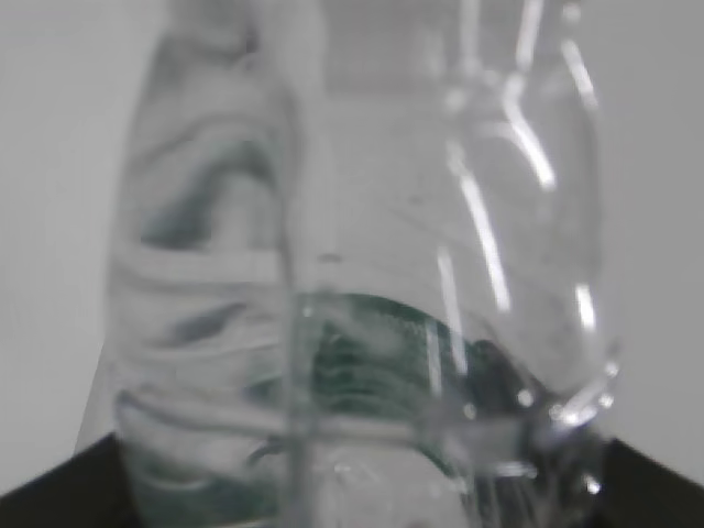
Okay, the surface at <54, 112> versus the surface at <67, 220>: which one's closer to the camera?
The surface at <54, 112>
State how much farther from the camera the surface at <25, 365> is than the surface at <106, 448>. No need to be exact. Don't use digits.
Fourteen inches
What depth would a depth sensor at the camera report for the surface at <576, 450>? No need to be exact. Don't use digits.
Three inches
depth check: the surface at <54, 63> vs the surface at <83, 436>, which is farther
The surface at <83, 436>
